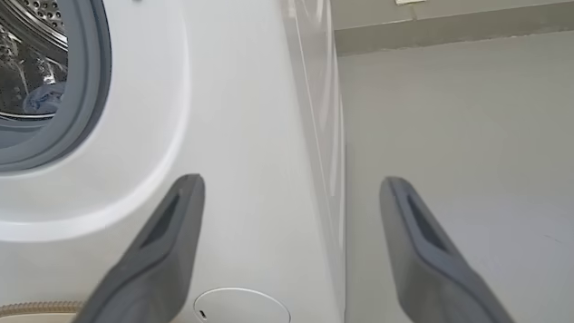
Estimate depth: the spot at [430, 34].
96.9 centimeters

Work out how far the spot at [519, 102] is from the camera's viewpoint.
79.5 centimeters

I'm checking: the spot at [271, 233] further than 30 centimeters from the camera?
yes

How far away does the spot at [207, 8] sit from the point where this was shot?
26.9 centimeters

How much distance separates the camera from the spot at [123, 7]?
29.3 centimeters

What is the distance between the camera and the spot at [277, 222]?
39.2 centimeters

